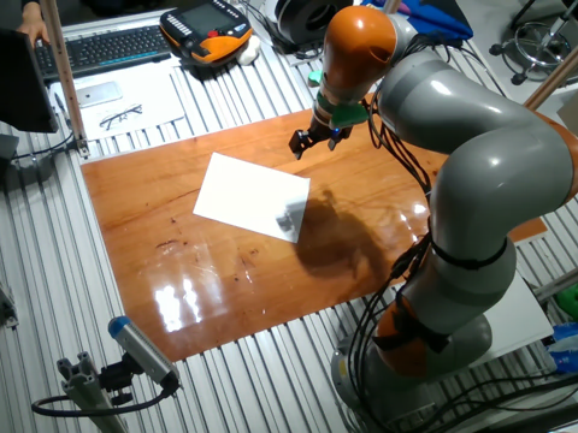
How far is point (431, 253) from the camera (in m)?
0.875
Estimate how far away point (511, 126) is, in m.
0.749
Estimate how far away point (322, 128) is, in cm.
120.4
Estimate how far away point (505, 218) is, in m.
0.719
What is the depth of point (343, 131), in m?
1.312
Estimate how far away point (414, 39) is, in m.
0.990
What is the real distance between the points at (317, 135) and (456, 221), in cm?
55.7
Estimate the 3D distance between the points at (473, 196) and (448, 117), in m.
0.169
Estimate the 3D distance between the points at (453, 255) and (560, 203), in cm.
15.5
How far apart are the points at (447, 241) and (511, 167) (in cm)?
14.1
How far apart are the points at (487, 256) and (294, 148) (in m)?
0.578
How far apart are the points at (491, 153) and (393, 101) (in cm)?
20.6
